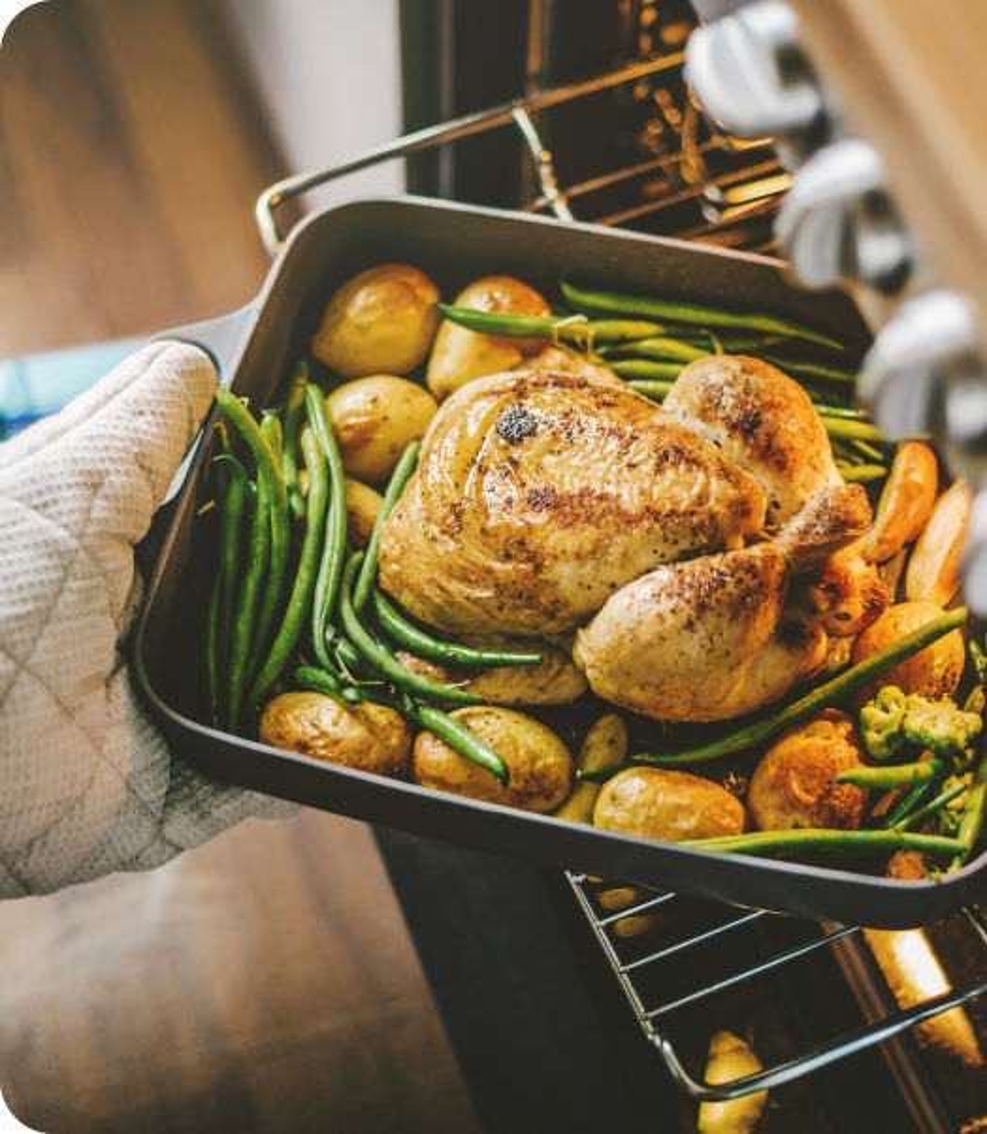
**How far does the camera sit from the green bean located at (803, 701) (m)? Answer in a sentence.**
I'd say 0.507 metres.

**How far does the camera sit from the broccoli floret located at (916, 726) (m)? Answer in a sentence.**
I'd say 0.487 metres.

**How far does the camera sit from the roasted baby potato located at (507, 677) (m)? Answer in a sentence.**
I'd say 0.519 metres.

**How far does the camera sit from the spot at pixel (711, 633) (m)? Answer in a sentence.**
I'd say 0.470 metres.

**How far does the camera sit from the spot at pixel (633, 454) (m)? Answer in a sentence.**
I'd say 0.497 metres.

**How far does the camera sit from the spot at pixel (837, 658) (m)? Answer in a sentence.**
I'd say 0.522 metres.

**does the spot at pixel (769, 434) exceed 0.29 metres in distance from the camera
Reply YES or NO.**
YES

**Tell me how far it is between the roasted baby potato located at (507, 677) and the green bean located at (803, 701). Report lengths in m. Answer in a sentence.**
I'd say 0.108 metres.

